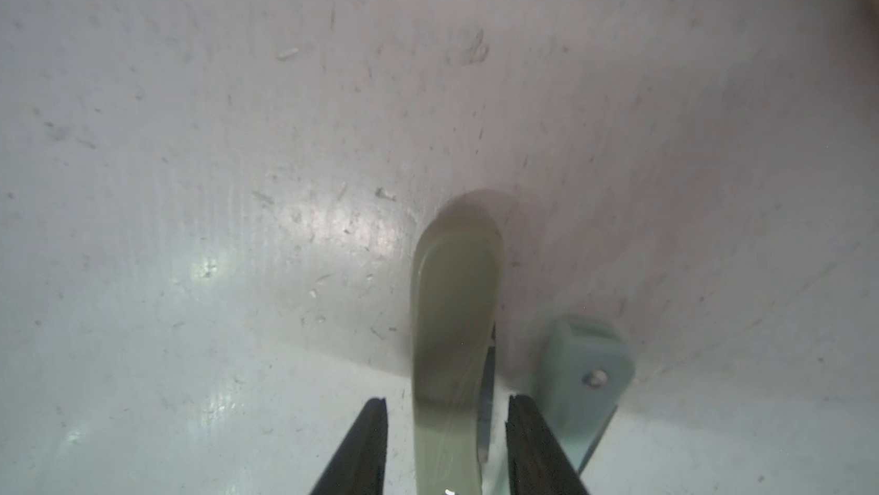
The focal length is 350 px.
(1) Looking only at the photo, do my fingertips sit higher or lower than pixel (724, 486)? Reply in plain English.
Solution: The fingertips are higher in the photo.
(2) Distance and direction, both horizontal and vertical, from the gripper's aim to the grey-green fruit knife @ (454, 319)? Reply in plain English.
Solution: 0.2 inches right and 1.1 inches up.
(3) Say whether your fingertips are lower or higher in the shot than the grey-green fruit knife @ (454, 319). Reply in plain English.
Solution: In the shot, the fingertips appear lower than the grey-green fruit knife @ (454, 319).
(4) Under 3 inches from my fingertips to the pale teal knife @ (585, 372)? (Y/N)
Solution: Y
